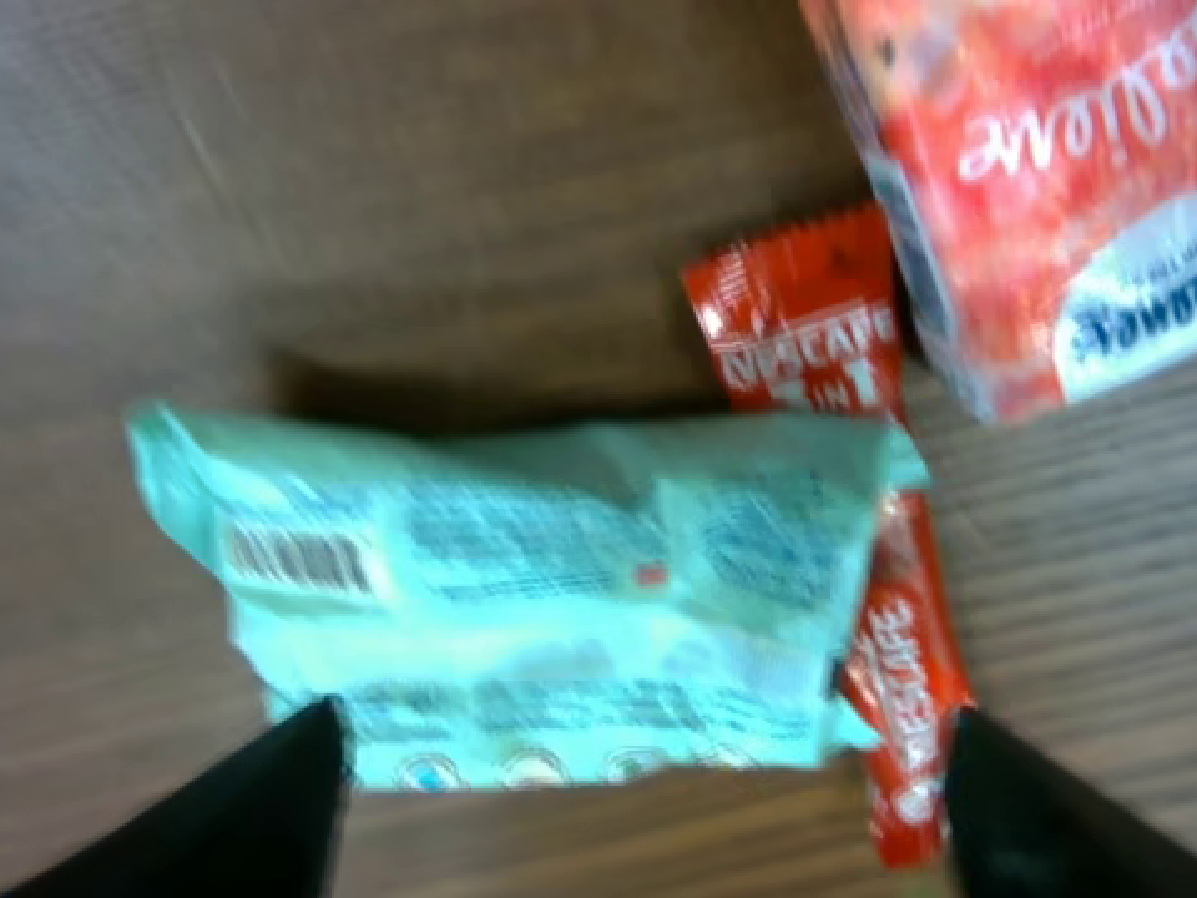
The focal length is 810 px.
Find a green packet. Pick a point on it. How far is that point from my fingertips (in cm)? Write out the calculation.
Where the fingertips would meet: at (641, 744), depth ≈ 9.5 cm
Green packet: at (559, 597), depth ≈ 13.2 cm
Ahead = object depth − fingertip depth = 13.2 − 9.5 = 3.7 cm
Right of the fingertips ≈ -1.3 cm
Down from the fingertips ≈ -1.0 cm
Distance = √(ahead² + right² + down²) = √(3.7² + (-1.3)² + (-1.0)²) = 4.0 cm
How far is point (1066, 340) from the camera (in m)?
0.120
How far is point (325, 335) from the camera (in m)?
0.140
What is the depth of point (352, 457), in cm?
12.6
